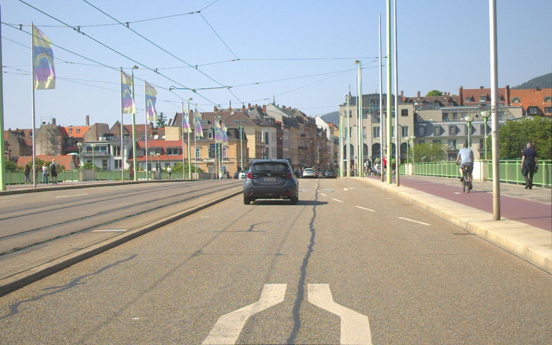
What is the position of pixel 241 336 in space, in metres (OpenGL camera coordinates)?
(-0.29, -1.44, -8.55)

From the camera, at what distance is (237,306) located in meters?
10.2

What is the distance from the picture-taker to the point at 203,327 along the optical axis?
888cm

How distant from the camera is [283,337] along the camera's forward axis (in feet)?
27.4

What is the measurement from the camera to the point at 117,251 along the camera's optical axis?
15861mm

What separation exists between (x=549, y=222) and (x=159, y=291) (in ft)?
34.0

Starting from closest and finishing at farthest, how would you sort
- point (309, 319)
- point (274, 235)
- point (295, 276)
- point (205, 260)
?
point (309, 319)
point (295, 276)
point (205, 260)
point (274, 235)

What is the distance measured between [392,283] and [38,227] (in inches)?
419

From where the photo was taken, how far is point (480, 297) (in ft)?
35.9

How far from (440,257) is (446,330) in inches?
260

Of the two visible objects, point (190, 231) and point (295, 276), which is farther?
point (190, 231)

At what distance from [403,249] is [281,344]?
27.9 feet

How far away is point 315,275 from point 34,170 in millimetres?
62561

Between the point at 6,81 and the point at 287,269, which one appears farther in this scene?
the point at 6,81

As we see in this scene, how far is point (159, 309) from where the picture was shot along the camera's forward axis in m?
10.00

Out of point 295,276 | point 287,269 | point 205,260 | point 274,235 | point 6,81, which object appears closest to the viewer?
point 295,276

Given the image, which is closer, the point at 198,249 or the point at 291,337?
the point at 291,337

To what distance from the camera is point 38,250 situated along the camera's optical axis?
15.3 meters

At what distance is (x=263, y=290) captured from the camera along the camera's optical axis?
11432 millimetres

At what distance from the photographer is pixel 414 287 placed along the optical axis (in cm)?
1172

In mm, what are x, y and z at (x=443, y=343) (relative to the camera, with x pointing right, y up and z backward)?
(1413, -1441, -8207)

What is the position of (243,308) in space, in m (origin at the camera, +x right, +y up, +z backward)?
(-0.31, -1.41, -10.01)

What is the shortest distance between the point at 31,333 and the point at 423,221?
15817 millimetres
